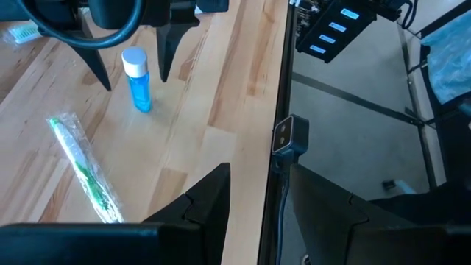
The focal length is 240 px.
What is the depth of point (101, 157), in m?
0.263
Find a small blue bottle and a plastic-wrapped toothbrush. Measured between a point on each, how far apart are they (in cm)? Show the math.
Small blue bottle: pixel (133, 55), depth ≈ 22.3 cm
Plastic-wrapped toothbrush: pixel (64, 124), depth ≈ 26.3 cm
Difference across the image ≈ 11.4 cm
Depth difference = 26.3 - 22.3 = 4.0 cm
Straight-line distance = √(difference across the image² + depth difference²) = √(11.4² + 4.0²) = 12.1 cm
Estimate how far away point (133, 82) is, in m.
0.242
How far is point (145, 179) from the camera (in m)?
0.269
